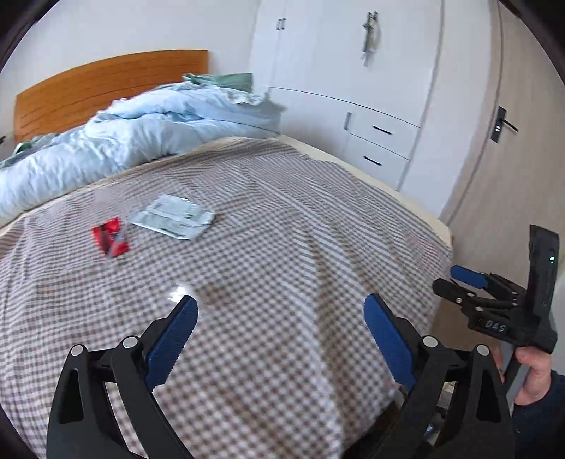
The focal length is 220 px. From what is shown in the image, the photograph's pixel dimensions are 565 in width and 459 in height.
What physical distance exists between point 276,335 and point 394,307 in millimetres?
205

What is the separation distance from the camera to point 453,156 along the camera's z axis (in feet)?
2.609

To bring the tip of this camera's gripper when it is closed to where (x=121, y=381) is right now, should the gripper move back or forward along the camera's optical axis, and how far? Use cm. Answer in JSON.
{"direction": "back", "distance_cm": 8.8}

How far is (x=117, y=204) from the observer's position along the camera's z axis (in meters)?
0.430

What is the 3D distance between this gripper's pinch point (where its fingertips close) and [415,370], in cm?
9.0

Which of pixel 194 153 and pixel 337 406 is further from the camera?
pixel 194 153

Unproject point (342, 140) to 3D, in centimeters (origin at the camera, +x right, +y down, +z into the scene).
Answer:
(40.9, -63.7, 128.5)

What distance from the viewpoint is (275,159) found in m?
0.717

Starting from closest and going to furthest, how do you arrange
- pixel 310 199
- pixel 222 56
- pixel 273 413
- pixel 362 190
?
pixel 273 413 → pixel 310 199 → pixel 362 190 → pixel 222 56

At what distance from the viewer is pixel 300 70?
126.9cm

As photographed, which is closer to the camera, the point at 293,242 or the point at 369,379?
the point at 369,379

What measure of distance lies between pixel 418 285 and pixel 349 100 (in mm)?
1228

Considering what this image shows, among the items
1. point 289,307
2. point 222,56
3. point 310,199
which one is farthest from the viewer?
point 222,56

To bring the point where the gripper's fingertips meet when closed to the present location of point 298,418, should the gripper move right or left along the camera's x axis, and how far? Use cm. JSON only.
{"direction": "right", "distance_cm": 2.1}

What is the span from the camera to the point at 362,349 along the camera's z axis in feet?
0.832

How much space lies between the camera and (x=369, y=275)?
1.208ft

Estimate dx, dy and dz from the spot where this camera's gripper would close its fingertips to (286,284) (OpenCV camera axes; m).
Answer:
(0.010, 0.037, 0.201)

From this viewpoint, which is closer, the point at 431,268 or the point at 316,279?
the point at 316,279

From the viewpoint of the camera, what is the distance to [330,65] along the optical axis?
42.62 inches

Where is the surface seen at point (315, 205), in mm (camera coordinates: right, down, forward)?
(89, -79, 532)

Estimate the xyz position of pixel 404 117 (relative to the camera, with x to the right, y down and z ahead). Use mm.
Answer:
(683, -661, 915)

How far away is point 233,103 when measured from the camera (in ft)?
2.101

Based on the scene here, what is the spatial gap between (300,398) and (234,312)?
143 millimetres

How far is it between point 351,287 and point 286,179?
0.398m

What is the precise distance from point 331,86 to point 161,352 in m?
1.559

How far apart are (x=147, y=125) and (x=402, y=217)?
0.783 metres

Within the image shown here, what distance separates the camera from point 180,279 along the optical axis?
30.9 centimetres
